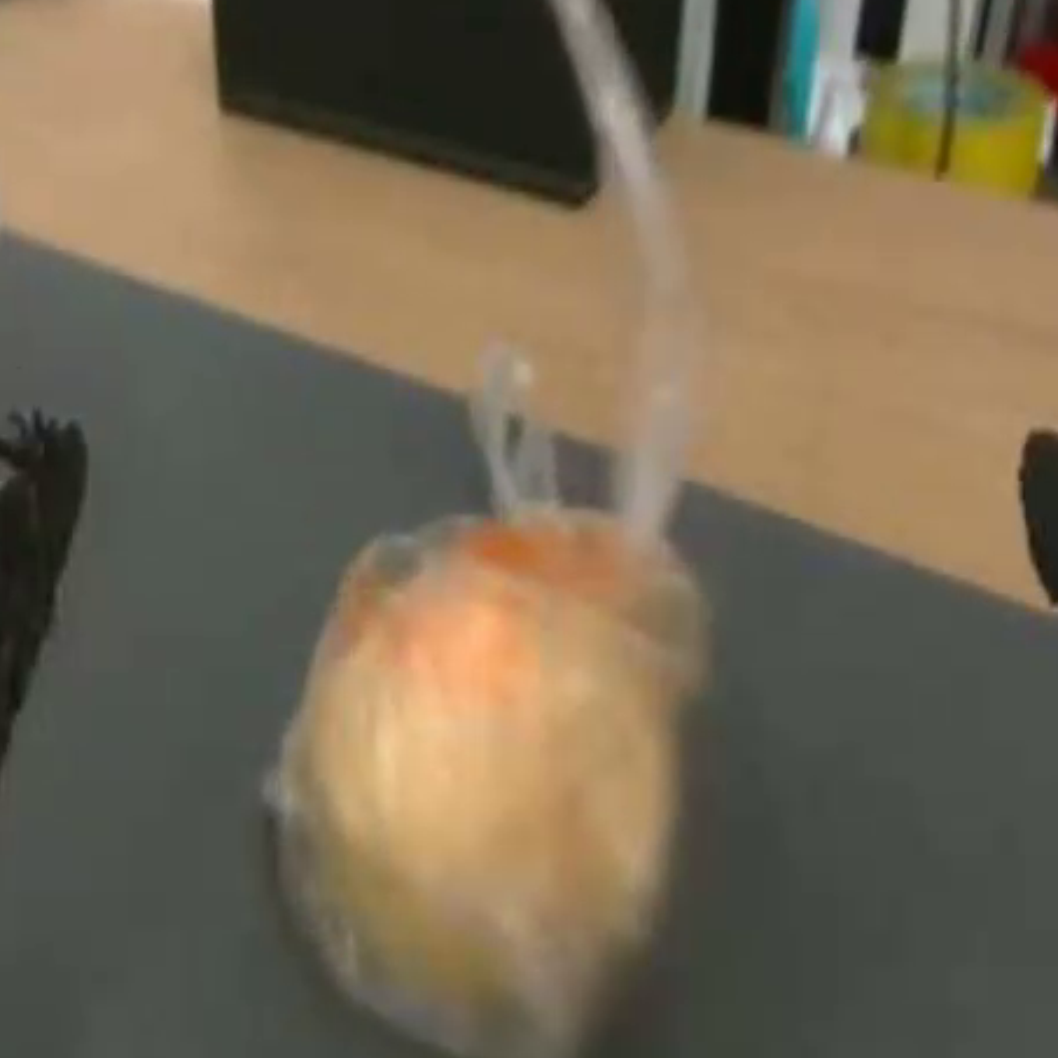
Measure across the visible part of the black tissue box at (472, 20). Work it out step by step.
Real size ≈ 22.4 cm
Opposite edges: (214, 9), (678, 29)
Size in pixels = √((678 − 214)² + (29 − 9)²) = 464 px
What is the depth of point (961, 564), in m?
0.328
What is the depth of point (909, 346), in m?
0.414
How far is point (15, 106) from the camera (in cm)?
58.5
